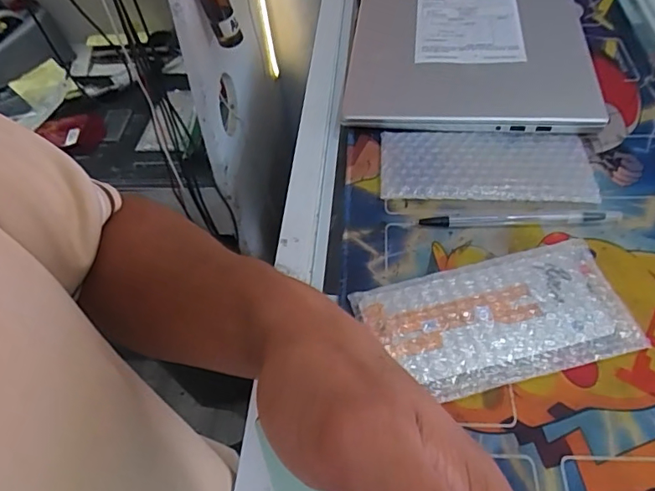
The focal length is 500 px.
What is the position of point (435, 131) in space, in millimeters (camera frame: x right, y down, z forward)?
(95, -98, 434)

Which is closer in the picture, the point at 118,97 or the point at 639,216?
the point at 639,216

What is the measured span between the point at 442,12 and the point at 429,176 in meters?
0.238

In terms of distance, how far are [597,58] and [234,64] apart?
0.562 m

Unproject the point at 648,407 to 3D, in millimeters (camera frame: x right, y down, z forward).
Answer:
(190, 96, 281)

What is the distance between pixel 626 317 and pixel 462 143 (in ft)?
0.617

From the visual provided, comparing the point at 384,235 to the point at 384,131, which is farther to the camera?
the point at 384,131

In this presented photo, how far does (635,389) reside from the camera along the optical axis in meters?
0.289

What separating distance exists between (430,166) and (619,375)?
0.204m

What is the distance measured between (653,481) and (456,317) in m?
0.140

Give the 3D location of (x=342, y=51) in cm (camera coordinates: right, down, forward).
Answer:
(1.7, -20.8, 54.8)

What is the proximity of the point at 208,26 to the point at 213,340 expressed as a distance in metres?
0.589

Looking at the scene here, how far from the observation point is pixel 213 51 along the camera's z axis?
0.735 meters

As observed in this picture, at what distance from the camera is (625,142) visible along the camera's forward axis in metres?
0.415

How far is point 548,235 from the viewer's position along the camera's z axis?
361 mm

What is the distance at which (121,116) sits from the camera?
999 mm

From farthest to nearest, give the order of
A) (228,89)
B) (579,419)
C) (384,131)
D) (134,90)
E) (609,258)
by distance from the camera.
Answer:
(134,90) → (228,89) → (384,131) → (609,258) → (579,419)

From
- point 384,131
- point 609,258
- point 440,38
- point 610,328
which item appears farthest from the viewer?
point 440,38

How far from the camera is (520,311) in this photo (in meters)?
0.322

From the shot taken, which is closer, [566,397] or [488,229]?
[566,397]

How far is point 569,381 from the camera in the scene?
0.968 ft

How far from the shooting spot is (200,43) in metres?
0.706

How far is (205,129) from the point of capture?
30.83 inches
